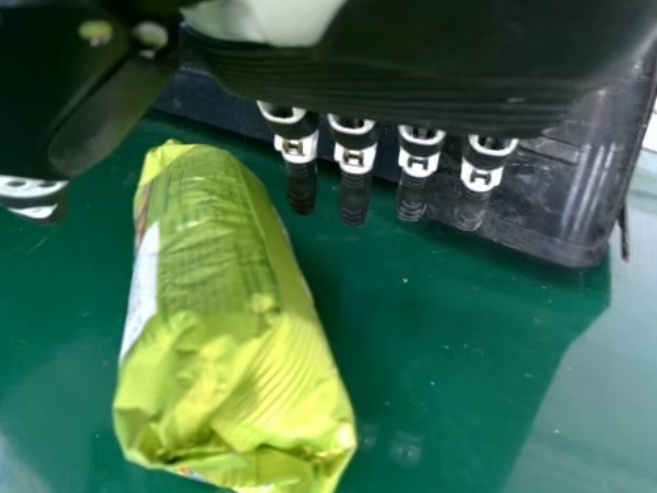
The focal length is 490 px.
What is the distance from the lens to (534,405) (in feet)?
0.467

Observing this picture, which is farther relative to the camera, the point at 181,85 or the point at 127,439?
the point at 181,85

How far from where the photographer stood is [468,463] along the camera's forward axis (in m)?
0.123

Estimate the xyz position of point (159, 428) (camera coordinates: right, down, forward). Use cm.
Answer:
(-3.0, 3.1, 8.0)

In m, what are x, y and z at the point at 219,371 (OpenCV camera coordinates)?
(-0.020, 0.023, 0.087)

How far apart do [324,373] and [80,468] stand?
7.1cm

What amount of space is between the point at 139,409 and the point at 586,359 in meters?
0.151

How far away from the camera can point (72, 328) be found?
15.4cm

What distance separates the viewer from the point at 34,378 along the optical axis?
0.134m

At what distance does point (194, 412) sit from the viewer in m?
0.083

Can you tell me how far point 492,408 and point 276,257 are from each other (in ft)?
0.270

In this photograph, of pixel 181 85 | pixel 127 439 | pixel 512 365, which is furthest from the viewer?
pixel 181 85

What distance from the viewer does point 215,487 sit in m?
0.113

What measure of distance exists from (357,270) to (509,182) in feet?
0.243

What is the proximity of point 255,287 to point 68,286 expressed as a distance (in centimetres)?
11.0

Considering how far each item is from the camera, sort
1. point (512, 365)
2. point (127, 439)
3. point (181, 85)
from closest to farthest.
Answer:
point (127, 439)
point (512, 365)
point (181, 85)

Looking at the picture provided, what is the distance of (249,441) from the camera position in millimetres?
90

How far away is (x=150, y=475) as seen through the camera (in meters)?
0.113

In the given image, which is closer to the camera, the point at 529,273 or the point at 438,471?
the point at 438,471

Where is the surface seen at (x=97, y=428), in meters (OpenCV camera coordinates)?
(-0.064, 0.049, 0.123)

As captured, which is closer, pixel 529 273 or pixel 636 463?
pixel 636 463

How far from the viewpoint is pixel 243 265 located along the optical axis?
0.347ft

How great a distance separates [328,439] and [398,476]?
34mm
